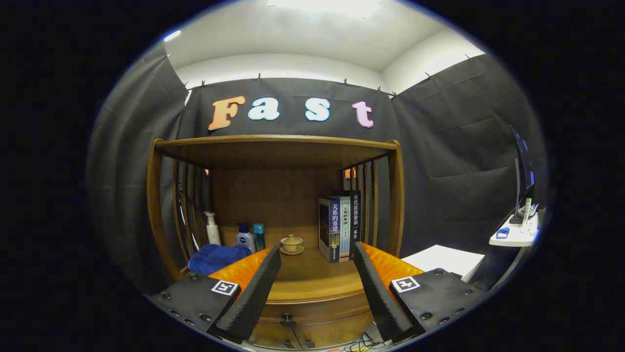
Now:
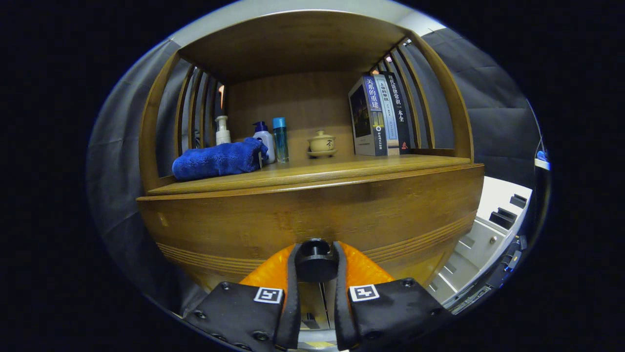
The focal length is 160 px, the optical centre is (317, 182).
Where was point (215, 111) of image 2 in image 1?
[204, 205]
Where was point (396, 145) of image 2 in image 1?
[347, 255]
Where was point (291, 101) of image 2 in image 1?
[269, 201]
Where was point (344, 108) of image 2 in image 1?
[314, 209]
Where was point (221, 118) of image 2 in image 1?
[210, 215]
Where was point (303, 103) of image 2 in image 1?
[279, 203]
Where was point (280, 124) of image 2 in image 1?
[259, 230]
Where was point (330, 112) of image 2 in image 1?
[301, 213]
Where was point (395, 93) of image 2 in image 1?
[355, 214]
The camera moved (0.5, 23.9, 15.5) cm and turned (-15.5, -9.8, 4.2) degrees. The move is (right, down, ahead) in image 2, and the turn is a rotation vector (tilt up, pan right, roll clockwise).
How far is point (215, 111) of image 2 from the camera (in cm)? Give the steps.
Same point in image 1: (204, 205)
Lens distortion: too large to triangulate
Depth by eye: about 37.7 cm
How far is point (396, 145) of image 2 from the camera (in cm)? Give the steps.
Same point in image 1: (347, 255)
Lens distortion: too large to triangulate
Depth by eye: about 34.9 cm
